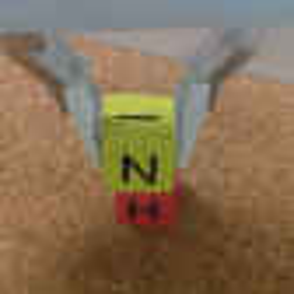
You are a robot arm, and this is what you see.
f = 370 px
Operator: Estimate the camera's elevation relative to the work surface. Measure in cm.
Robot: 19.9 cm
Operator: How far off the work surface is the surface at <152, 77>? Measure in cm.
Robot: 0.0 cm
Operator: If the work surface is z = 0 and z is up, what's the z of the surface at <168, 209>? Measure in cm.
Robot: 2.0 cm
